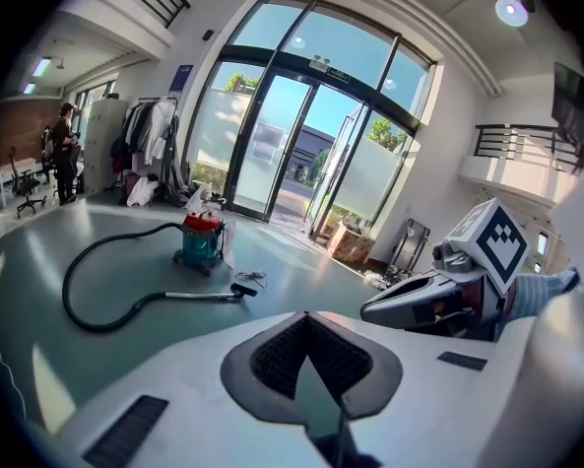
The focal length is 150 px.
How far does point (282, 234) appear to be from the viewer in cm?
234.6

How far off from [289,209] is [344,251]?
5.572 ft

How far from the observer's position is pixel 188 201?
1.98 m

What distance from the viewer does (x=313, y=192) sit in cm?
299.3

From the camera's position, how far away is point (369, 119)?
188.7 cm

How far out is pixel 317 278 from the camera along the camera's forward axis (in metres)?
1.62

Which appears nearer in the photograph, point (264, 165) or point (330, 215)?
point (264, 165)

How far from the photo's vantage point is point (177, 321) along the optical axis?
699 millimetres

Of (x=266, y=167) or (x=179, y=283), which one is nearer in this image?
(x=179, y=283)

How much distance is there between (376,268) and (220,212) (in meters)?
2.83

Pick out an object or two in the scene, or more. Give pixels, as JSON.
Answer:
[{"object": "person", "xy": [62, 151]}, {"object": "vacuum rose tall glass doors", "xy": [300, 146]}]

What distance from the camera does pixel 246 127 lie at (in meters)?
1.97

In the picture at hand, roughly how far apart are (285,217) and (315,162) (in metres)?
1.32

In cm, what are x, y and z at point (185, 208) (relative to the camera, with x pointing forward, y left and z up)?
(200.9, 160.2, 39.6)

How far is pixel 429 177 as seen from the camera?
1.83 meters

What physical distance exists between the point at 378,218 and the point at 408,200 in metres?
0.58

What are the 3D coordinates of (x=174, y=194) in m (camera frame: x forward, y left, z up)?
(1.875, 1.713, 0.586)

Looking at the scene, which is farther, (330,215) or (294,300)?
(330,215)
